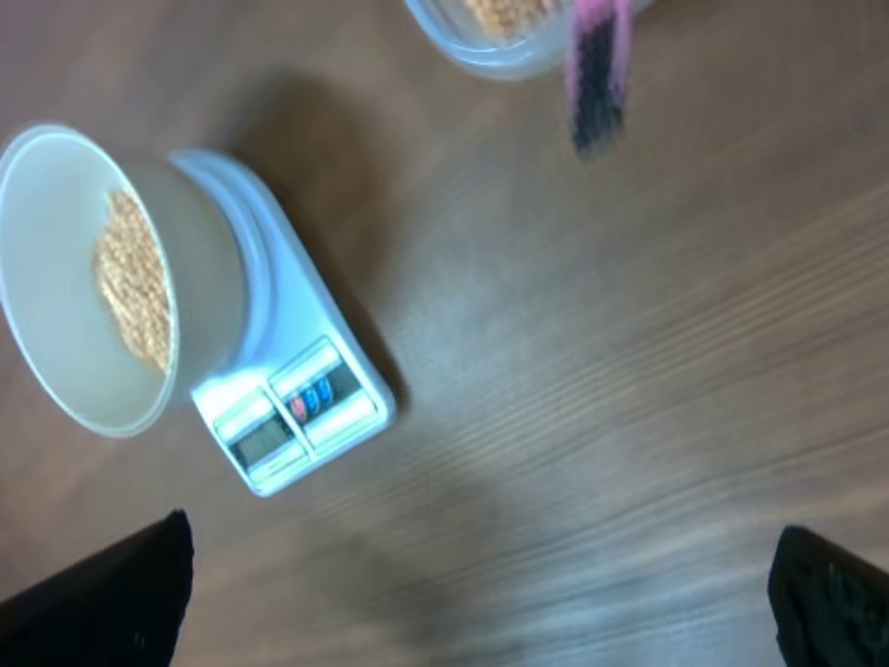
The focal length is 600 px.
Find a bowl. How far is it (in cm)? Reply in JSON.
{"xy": [58, 175], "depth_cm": 34.6}
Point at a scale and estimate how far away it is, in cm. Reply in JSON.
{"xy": [297, 401], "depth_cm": 38.3}
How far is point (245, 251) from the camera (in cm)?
34.7
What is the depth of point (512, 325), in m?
0.319
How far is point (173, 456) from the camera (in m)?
0.496
